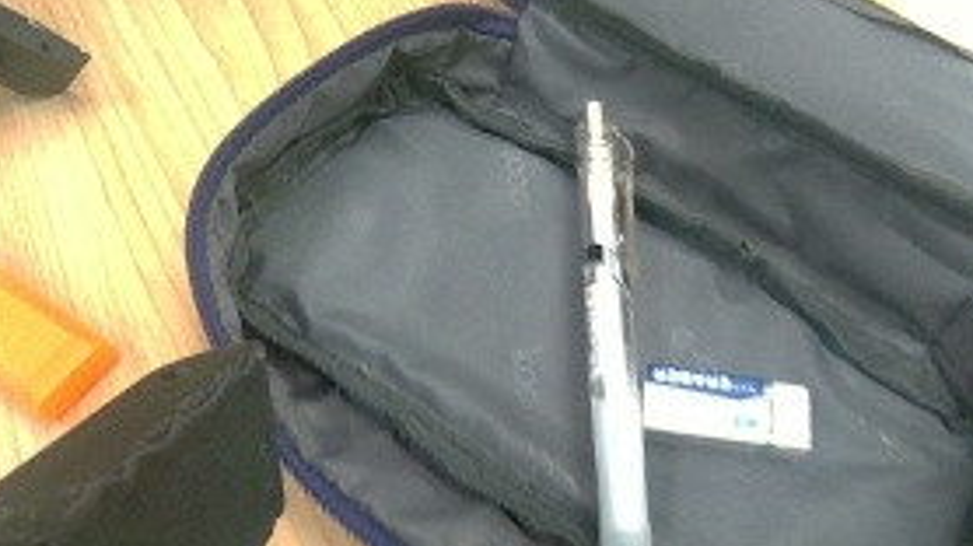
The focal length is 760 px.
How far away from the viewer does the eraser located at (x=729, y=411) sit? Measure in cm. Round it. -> about 19 cm
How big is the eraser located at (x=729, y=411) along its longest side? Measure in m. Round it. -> about 0.04 m
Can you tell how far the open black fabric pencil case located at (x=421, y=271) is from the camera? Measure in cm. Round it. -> about 21 cm
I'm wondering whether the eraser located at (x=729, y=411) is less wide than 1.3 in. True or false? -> true
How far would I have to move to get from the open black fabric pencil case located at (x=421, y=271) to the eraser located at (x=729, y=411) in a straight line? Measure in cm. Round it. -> about 9 cm
